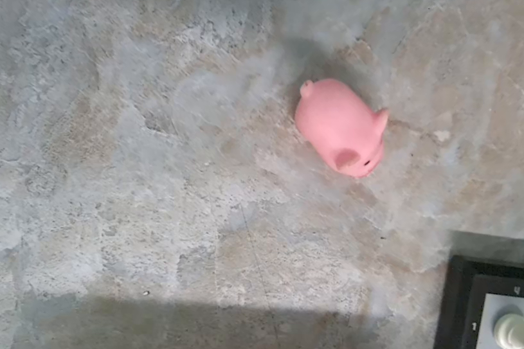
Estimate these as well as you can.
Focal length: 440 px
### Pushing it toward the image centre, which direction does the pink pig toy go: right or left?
left

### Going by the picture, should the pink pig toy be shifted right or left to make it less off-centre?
left

